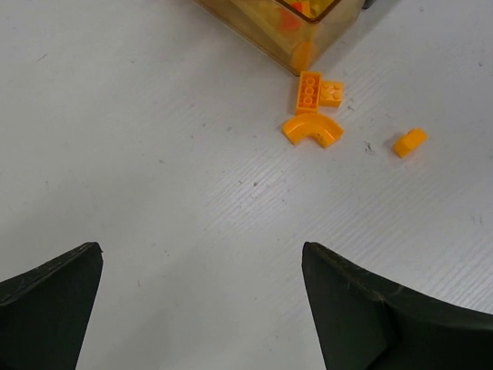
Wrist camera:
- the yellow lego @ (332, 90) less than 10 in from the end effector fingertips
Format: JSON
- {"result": true}
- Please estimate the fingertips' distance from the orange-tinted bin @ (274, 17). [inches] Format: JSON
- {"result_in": 7.1}
